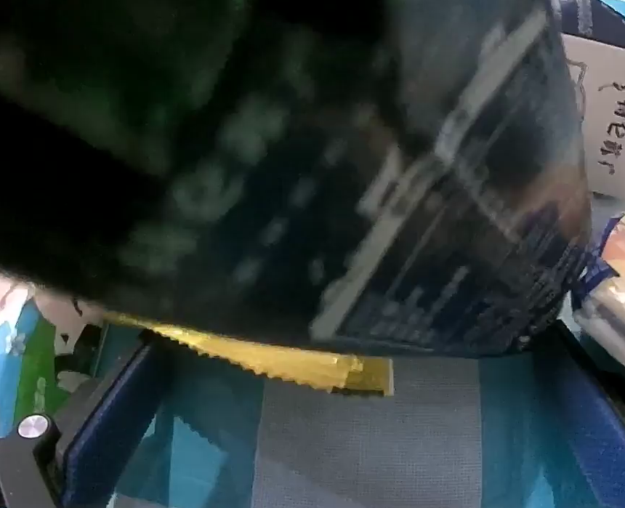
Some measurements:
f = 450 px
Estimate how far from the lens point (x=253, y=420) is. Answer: 4.4 inches
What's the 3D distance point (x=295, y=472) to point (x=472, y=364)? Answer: 2.1 inches
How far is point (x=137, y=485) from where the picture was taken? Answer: 4.1 inches
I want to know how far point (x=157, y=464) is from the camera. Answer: 4.2 inches
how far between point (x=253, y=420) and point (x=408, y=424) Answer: 1.6 inches
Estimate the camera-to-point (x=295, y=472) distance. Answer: 4.1 inches
